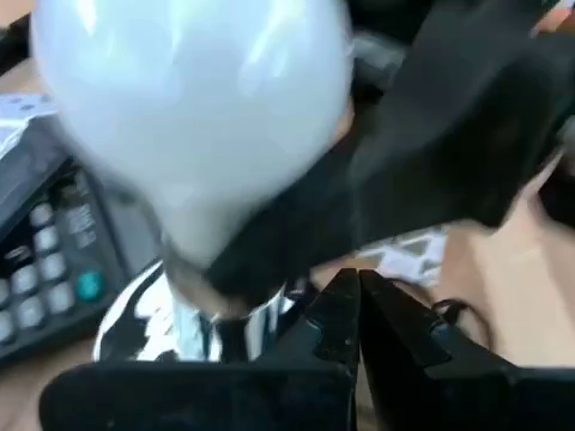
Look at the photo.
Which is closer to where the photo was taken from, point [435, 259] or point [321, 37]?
Point [321, 37].
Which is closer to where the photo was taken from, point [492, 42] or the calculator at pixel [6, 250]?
Point [492, 42].
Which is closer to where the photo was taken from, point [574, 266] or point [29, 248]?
Point [29, 248].
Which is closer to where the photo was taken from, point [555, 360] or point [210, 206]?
Point [210, 206].
